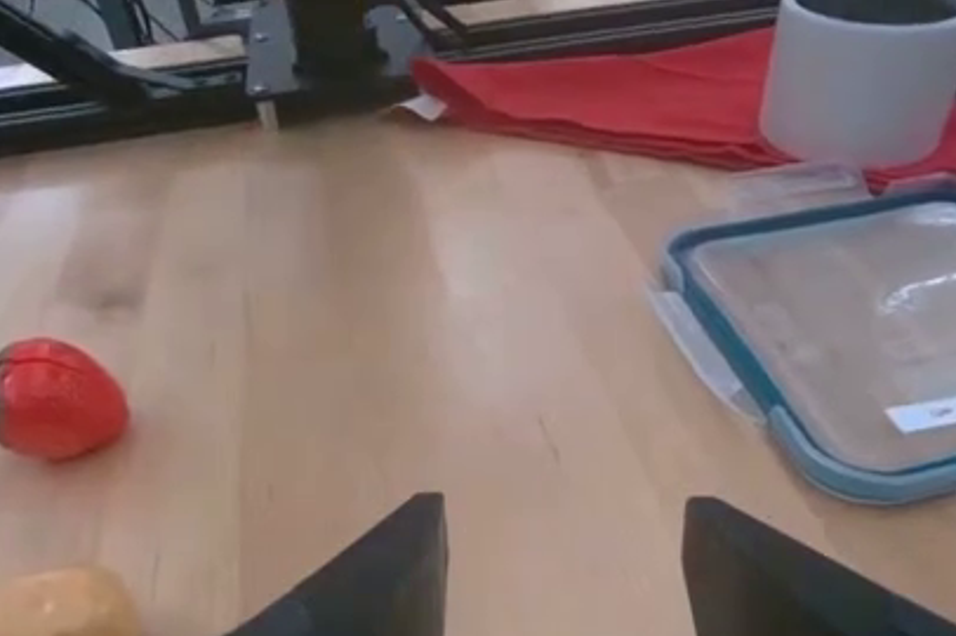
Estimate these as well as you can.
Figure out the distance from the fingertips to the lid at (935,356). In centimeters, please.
25.0 centimeters
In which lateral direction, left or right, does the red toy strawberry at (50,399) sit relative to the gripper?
left
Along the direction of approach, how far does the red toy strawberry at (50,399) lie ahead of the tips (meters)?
0.161 meters
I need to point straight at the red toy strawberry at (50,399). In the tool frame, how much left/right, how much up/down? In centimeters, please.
left by 17.3 centimeters, down by 3.6 centimeters
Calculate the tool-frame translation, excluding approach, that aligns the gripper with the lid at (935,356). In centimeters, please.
right by 15.8 centimeters, down by 2.9 centimeters
